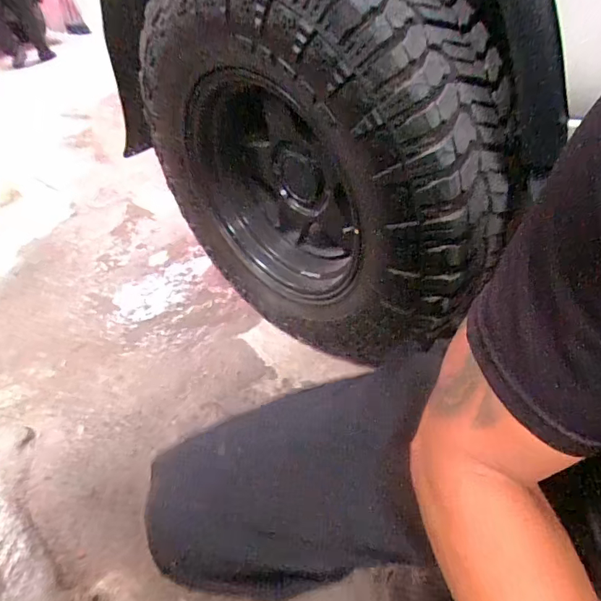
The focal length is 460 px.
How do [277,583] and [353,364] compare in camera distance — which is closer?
[277,583]

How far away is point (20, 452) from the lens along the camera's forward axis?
958 mm

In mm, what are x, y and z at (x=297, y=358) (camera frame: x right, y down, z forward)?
(-6, 133, 1056)

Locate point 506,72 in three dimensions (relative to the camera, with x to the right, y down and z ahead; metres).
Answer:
(0.299, -0.332, 0.641)

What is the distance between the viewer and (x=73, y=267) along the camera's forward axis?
148.8 cm

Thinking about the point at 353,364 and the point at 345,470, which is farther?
the point at 353,364

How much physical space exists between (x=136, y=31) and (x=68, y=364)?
0.749 metres

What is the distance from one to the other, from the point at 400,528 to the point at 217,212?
2.588ft

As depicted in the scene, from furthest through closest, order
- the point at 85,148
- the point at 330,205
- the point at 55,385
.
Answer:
the point at 85,148
the point at 55,385
the point at 330,205

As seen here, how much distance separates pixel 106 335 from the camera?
46.96 inches

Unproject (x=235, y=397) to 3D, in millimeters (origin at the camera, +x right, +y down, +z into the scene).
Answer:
(-137, 206, 997)

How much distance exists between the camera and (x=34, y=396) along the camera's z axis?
3.526ft

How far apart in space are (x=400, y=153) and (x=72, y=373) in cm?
92.0

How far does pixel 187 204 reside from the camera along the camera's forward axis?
1.060 metres

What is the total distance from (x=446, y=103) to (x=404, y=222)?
162mm

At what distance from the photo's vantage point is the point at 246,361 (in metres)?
1.066

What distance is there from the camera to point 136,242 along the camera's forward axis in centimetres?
156.2

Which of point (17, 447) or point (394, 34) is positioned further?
point (17, 447)

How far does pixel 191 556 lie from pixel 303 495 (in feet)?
0.345

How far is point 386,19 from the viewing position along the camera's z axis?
56.9 centimetres

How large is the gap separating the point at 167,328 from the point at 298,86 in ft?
2.404

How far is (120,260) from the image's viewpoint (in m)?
1.484

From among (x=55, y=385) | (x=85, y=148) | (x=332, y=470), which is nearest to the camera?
(x=332, y=470)
